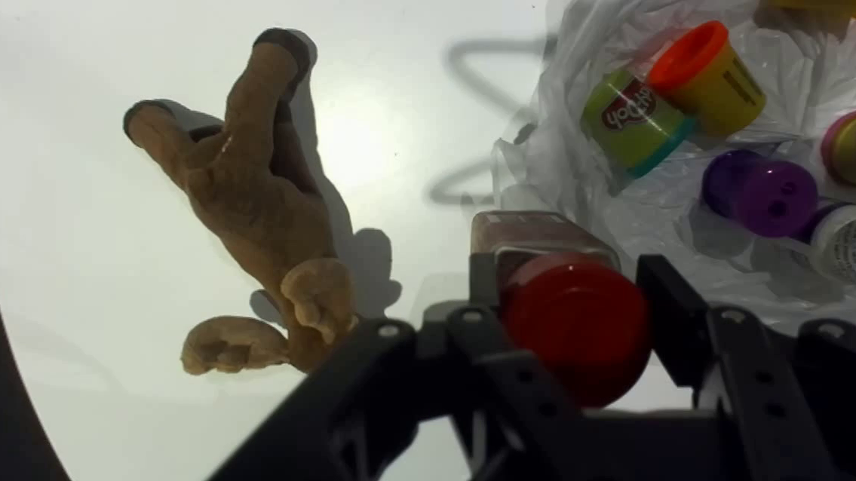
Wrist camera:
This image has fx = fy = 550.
How far does the camera sit from the purple container?
Answer:
12.4 inches, roughly.
What's the minimum gripper opening that fits around the purple container?
Answer:
I'd put it at 1.6 inches.
camera to the orange lid at pixel column 688, row 56 distance pls
Answer:
Roughly 12.8 inches.
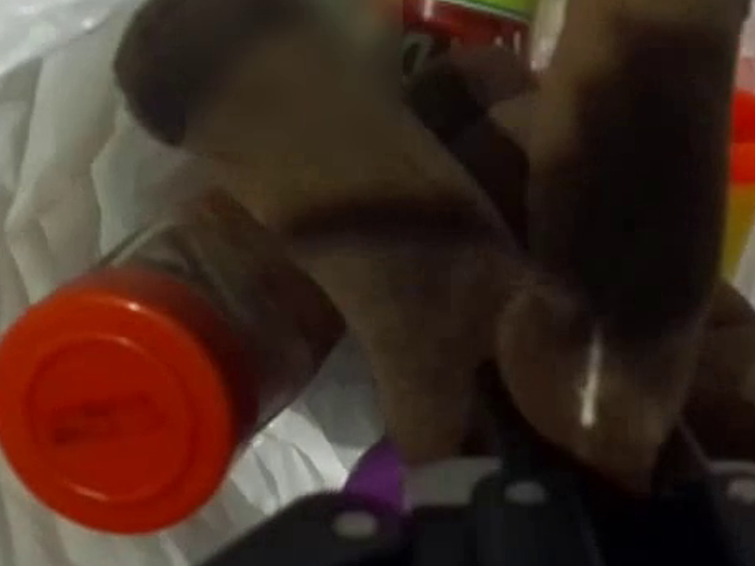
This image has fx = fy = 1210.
How far does the camera sit from the orange lid at pixel column 115, row 375?
Answer:
7.7 inches, roughly.
What's the minimum gripper opening that fits around the orange lid at pixel column 115, row 375?
Answer:
I'd put it at 1.7 inches.
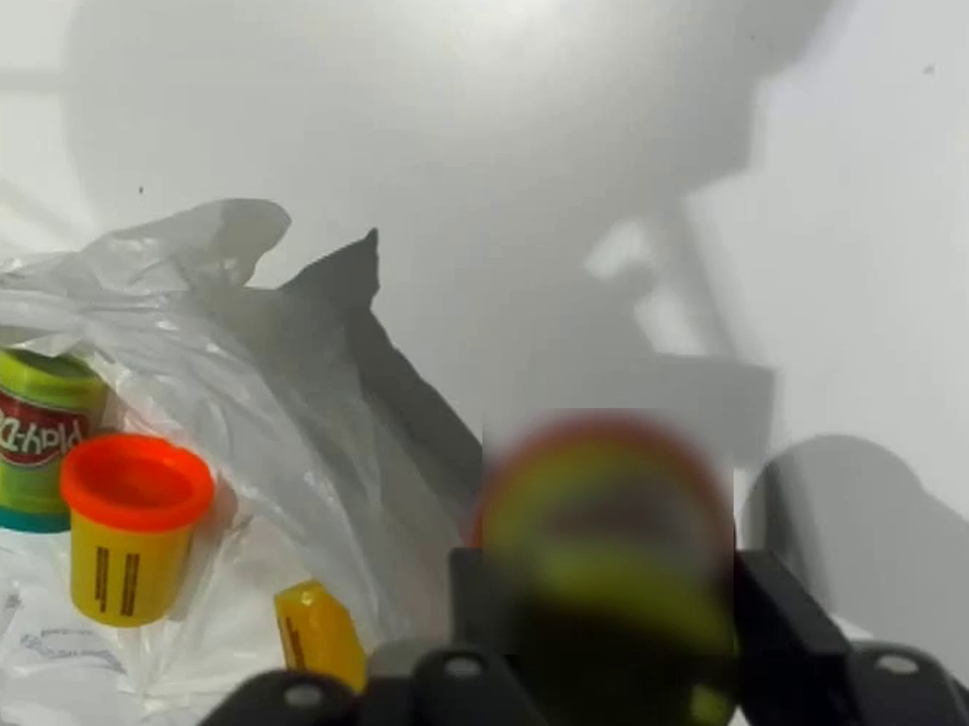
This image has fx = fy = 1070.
How far does the camera sit from the orange lid at pixel column 132, row 478?
Answer:
14.5 inches, roughly.
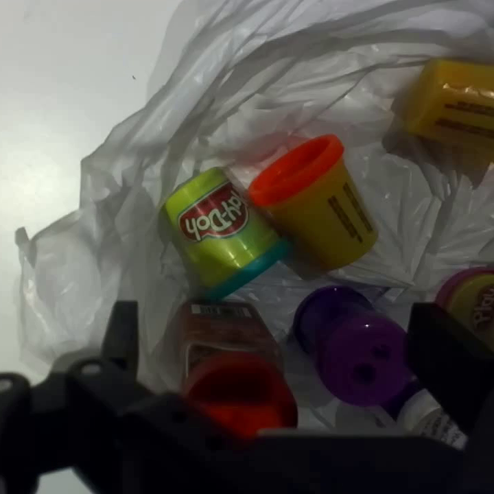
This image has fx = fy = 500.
How far does the camera sit from the orange lid at pixel column 298, row 169?
Answer:
9.8 inches, roughly.
